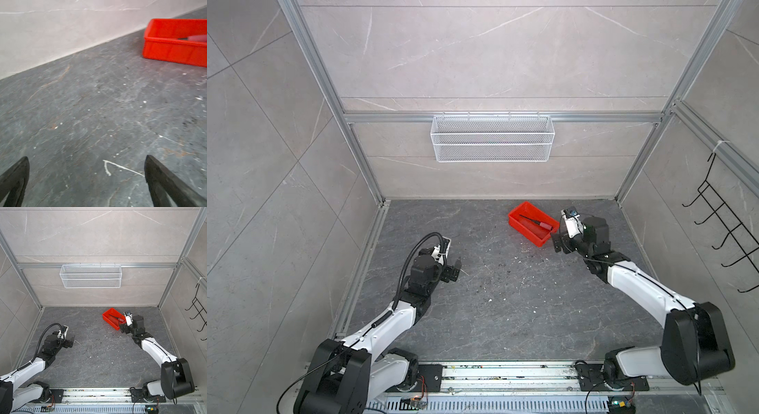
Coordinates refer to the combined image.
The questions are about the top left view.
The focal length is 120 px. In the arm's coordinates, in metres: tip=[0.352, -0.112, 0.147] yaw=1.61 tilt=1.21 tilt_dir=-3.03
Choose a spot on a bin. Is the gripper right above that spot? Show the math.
Bin: at (186, 53)
Where the gripper would land: (101, 190)
Error right in the picture ≈ 0.247 m
Error up in the picture ≈ 0.255 m
Picture right, in the arm's axes = (cos(yaw), sin(yaw)) = (cos(1.61), sin(1.61)) = (-0.039, 0.999)
Picture up, in the arm's axes = (-sin(yaw), cos(yaw)) = (-0.999, -0.039)
Move = error right × picture right + error up × picture up = 0.247 × (-0.039, 0.999) + 0.255 × (-0.999, -0.039) = (-0.264, 0.237) m
New position = tip + move = (0.352, -0.112) + (-0.264, 0.237) = (0.088, 0.125) m
Distance to move = √((-0.264)² + 0.237²) = 0.355 m
Lined up (within 0.02 m)? 0.355 ≥ 0.02, so no
